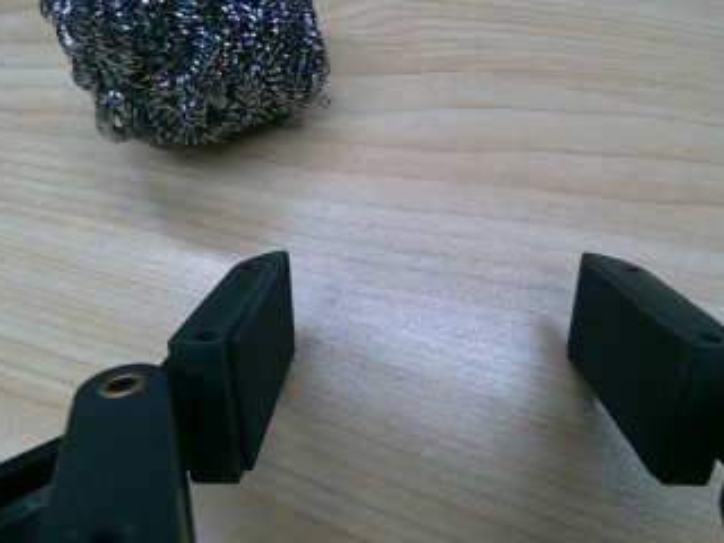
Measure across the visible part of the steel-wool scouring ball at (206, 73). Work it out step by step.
Real size ≈ 5.6 cm
Opposite edges: (73, 73), (326, 73)
Size in pixels = 326 - 73 = 253 px
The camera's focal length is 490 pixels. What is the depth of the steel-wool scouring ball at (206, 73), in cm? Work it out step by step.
Depth = focal length · real size / size in pixels = 490 · 5.6 / 253 = 10.8 cm
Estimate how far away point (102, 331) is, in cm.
11.0
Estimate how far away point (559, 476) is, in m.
0.096
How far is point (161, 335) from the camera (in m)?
0.109
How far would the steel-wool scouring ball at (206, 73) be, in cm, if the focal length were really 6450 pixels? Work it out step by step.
Depth = focal length · real size / size in pixels = 6450 · 5.6 / 253 = 142.8 cm
